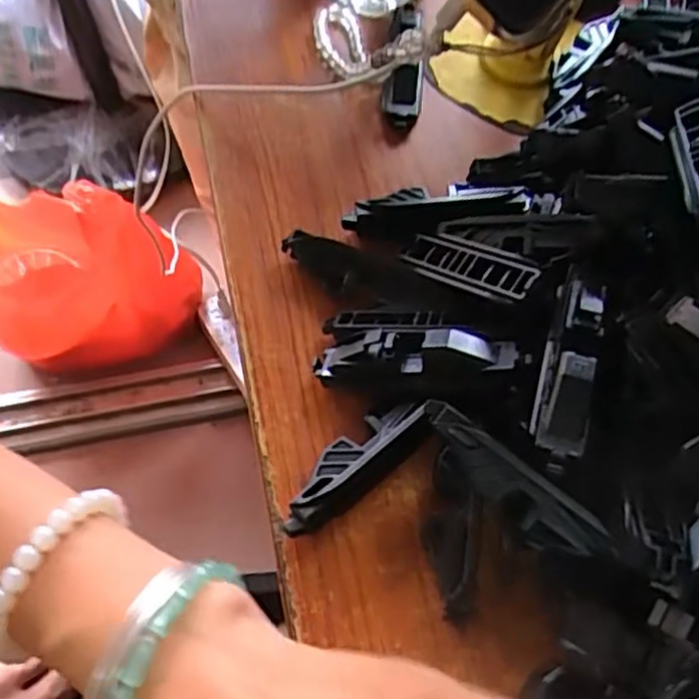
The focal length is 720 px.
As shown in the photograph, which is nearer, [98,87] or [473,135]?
[473,135]

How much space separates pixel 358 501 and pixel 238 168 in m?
0.171

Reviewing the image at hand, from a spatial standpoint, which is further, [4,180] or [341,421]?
[4,180]

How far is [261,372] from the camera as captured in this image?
0.297 meters

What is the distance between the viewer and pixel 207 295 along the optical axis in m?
1.003

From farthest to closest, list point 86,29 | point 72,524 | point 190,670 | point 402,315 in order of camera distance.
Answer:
point 86,29 → point 402,315 → point 72,524 → point 190,670

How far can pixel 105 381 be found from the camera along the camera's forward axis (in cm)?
93.1

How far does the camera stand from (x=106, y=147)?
3.604ft

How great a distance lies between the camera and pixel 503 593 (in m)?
0.249

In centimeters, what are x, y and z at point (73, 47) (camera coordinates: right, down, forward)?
(-40.5, -44.3, 108.0)

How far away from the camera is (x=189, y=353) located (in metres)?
0.950

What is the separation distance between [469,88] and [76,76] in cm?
88.6

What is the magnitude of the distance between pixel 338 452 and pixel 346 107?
19.5cm

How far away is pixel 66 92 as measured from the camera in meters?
1.107

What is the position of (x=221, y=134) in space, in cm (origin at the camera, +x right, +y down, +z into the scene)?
(-6.2, -10.4, 35.3)

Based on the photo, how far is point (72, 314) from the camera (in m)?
0.824

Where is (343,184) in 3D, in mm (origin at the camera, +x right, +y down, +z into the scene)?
(-3, -79, 348)

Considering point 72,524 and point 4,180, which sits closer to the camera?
point 72,524

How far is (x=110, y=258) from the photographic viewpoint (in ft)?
2.625

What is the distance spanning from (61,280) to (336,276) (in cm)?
59.2

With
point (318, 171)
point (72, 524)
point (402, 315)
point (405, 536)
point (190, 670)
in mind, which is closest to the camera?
point (190, 670)

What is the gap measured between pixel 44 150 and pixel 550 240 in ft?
3.275

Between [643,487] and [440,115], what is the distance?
22.0 centimetres
